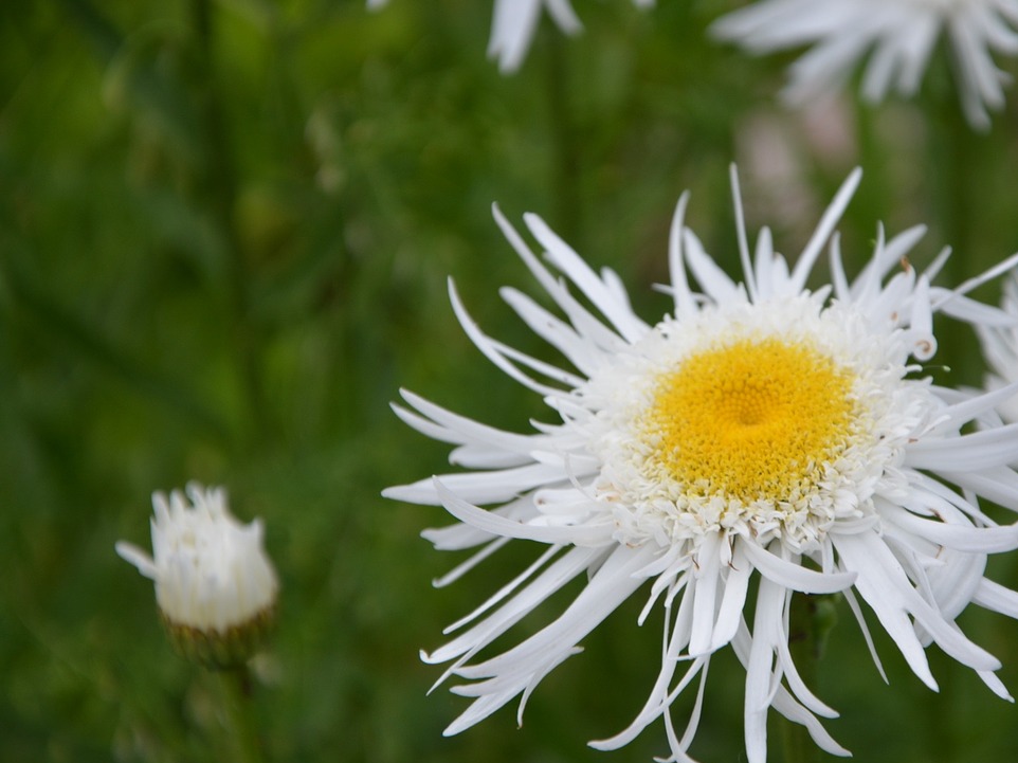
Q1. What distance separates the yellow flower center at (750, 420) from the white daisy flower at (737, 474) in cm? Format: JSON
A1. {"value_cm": 1.0}

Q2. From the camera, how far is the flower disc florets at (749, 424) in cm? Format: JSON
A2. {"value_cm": 26.3}

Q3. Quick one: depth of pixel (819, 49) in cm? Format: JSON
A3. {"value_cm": 42.2}

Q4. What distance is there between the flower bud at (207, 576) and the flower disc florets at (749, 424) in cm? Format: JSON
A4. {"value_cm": 7.4}

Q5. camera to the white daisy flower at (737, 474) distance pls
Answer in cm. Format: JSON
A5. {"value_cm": 25.6}

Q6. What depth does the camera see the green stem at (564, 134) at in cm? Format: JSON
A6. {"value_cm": 38.6}

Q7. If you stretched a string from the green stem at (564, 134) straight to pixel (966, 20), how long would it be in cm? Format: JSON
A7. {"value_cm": 7.7}

